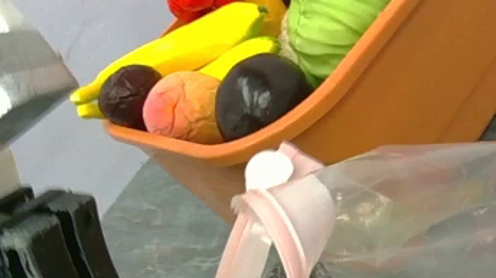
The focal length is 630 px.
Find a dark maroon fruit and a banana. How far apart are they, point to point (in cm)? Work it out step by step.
Dark maroon fruit: at (130, 82), depth: about 45.8 cm
Banana: at (202, 39), depth: about 47.5 cm
Difference across the image: about 6.2 cm
Depth difference = 47.5 - 45.8 = 1.7 cm
Distance = sqrt(difference across the image^2 + depth difference^2) = sqrt(6.2^2 + 1.7^2) = 6.4 cm
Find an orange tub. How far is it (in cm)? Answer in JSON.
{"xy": [420, 85], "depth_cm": 40.3}
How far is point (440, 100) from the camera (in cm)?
42.2
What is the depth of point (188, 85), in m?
0.433
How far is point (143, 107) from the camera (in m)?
0.446
